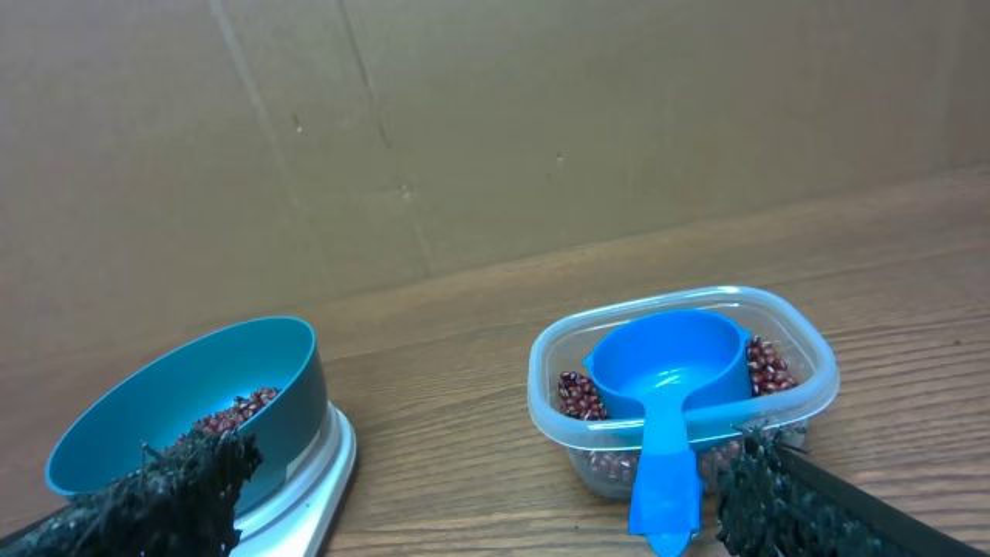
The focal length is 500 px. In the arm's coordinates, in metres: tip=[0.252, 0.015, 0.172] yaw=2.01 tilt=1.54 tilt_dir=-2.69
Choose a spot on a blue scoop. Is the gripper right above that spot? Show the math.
Blue scoop: at (665, 406)
Spot straight below the gripper: below the picture
Gap right in the picture ≈ 0.057 m
Gap up in the picture ≈ 0.120 m
Picture right, in the arm's axes = (cos(yaw), sin(yaw)) = (cos(2.01), sin(2.01)) = (-0.425, 0.905)
Picture up, in the arm's axes = (-sin(yaw), cos(yaw)) = (-0.905, -0.425)
Move = gap right * picture right + gap up * picture up = 0.057 * (-0.425, 0.905) + 0.120 * (-0.905, -0.425) = (-0.133, 0.001) m
Goal = tip + move = (0.252, 0.015) + (-0.133, 0.001) = (0.119, 0.016) m
Length of the move = sqrt((-0.133)^2 + 0.001^2) = 0.133 m
Lined up (within 0.02 m)? 0.133 >= 0.02, so no
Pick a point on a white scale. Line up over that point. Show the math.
White scale: at (317, 471)
Spot straight below the gripper: below the picture
Gap right in the picture ≈ -0.161 m
Gap up in the picture ≈ 0.168 m
Picture right, in the arm's axes = (cos(yaw), sin(yaw)) = (cos(2.01), sin(2.01)) = (-0.425, 0.905)
Picture up, in the arm's axes = (-sin(yaw), cos(yaw)) = (-0.905, -0.425)
Move = gap right * picture right + gap up * picture up = -0.161 * (-0.425, 0.905) + 0.168 * (-0.905, -0.425) = (-0.084, -0.217) m
Goal = tip + move = (0.252, 0.015) + (-0.084, -0.217) = (0.168, -0.202) m
Length of the move = sqrt((-0.084)^2 + (-0.217)^2) = 0.233 m
Lined up to begin with (within 0.02 m)? 0.233 >= 0.02, so no
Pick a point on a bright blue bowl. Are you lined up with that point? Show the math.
Bright blue bowl: at (194, 409)
Spot straight below the gripper: below the picture
Gap right in the picture ≈ -0.279 m
Gap up in the picture ≈ 0.234 m
Picture right, in the arm's axes = (cos(yaw), sin(yaw)) = (cos(2.01), sin(2.01)) = (-0.425, 0.905)
Picture up, in the arm's axes = (-sin(yaw), cos(yaw)) = (-0.905, -0.425)
Move = gap right * picture right + gap up * picture up = -0.279 * (-0.425, 0.905) + 0.234 * (-0.905, -0.425) = (-0.093, -0.352) m
Goal = tip + move = (0.252, 0.015) + (-0.093, -0.352) = (0.159, -0.337) m
Length of the move = sqrt((-0.093)^2 + (-0.352)^2) = 0.364 m
Lined up (within 0.02 m)? 0.364 >= 0.02, so no
